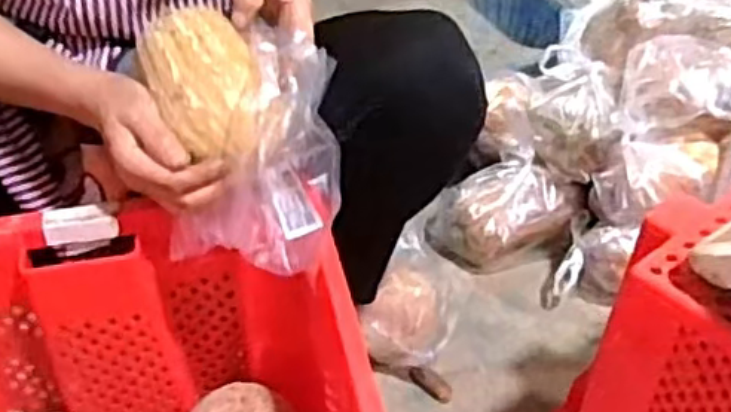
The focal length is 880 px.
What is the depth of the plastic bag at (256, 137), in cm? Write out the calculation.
Edges: (211, 8), (264, 271)
Actual size ≈ 22.7 cm
Size in the image = √((264 - 211)² + (271 - 8)²) = 268 px
Distance from the camera = focal length · actual size / size in the image = 880 · 22.7 / 268 = 74.5 cm
